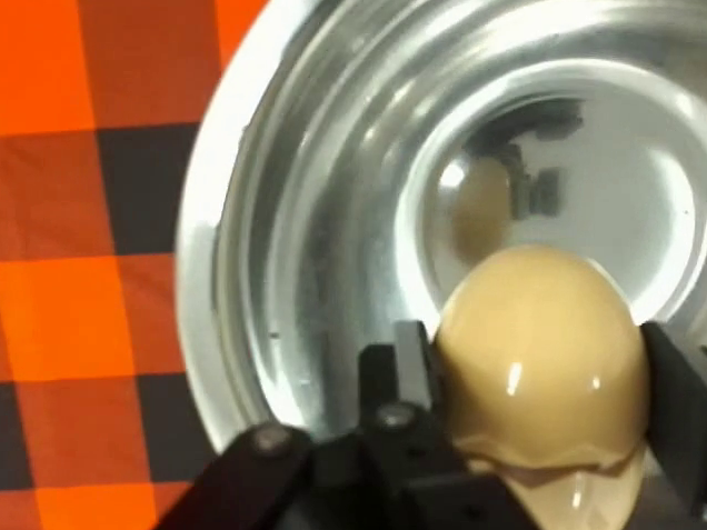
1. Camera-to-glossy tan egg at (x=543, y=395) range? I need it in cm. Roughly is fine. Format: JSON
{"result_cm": 15}
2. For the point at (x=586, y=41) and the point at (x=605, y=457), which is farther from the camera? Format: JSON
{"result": "point at (x=586, y=41)"}
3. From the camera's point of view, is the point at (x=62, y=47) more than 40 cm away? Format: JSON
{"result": false}
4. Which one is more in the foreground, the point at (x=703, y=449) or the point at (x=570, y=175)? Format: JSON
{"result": "point at (x=703, y=449)"}
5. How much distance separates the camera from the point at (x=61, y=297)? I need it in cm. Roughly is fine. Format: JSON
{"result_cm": 27}
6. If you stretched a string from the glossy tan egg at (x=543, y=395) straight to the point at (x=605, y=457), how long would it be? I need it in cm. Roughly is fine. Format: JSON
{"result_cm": 2}
